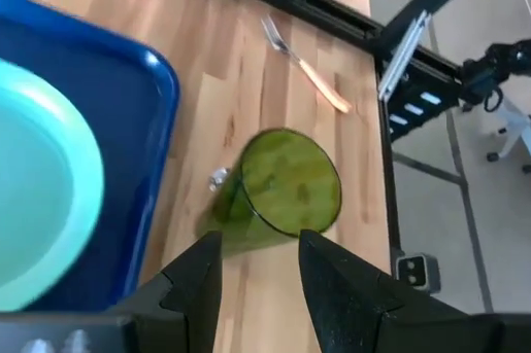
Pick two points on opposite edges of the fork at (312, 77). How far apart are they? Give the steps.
Real size ≈ 20.8 cm
Opposite edges: (262, 22), (345, 113)
Size in pixels = √((345 − 262)² + (113 − 22)²) = 123 px
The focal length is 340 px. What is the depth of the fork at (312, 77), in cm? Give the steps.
Depth = focal length × real size ÷ size in pixels = 340 × 20.8 ÷ 123 = 57.5 cm
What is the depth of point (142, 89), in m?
0.419
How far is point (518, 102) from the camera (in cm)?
250.3
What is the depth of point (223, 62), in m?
0.491
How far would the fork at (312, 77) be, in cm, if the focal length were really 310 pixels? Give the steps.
Depth = focal length × real size ÷ size in pixels = 310 × 20.8 ÷ 123 = 52.4 cm
